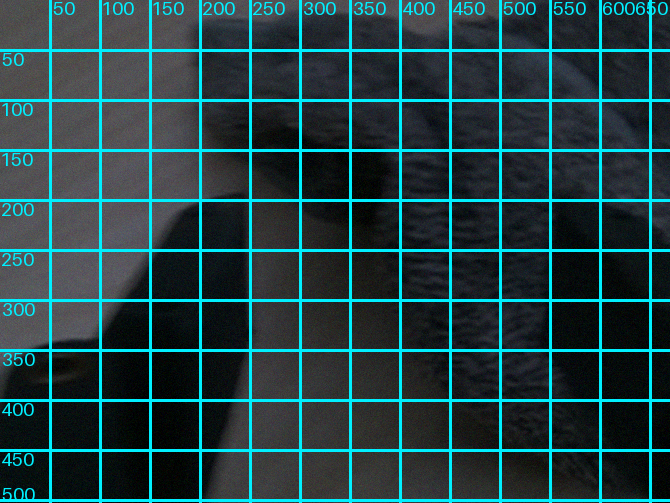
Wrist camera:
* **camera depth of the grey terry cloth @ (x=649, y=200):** 14.8 centimeters.
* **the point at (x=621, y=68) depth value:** 21.2 centimeters.
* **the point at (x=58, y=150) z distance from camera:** 19.6 centimeters.
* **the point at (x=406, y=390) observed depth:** 17.1 centimeters.
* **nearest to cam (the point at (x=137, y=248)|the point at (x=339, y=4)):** The point at (x=137, y=248).
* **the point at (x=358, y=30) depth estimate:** 17.8 centimeters.
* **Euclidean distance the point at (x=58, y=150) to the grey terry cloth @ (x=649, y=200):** 15.6 centimeters.
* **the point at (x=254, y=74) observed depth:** 18.6 centimeters.
